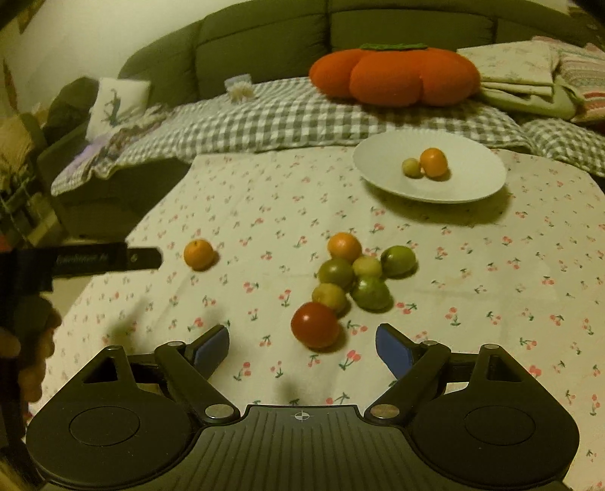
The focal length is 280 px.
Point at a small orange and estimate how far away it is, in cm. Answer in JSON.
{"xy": [344, 246], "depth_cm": 25.3}
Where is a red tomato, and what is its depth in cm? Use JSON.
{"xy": [314, 324], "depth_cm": 20.1}
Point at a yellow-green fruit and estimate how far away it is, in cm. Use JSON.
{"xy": [411, 167], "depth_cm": 34.7}
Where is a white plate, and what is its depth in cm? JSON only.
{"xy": [472, 181], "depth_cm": 31.2}
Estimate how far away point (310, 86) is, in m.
0.682
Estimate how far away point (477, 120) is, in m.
0.397
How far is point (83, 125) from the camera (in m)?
1.000
